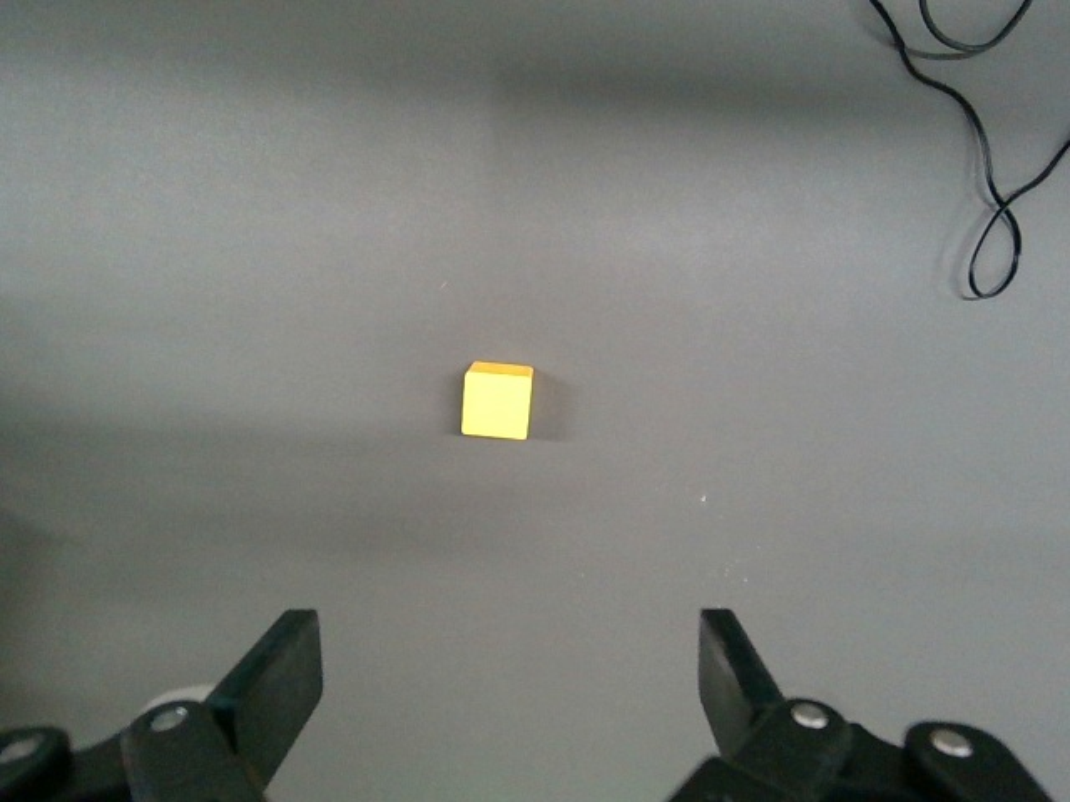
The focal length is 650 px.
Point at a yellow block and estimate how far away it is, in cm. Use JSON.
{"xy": [495, 410], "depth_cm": 50.0}
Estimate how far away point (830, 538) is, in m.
0.574
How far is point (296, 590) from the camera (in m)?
0.586
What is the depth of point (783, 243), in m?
0.521
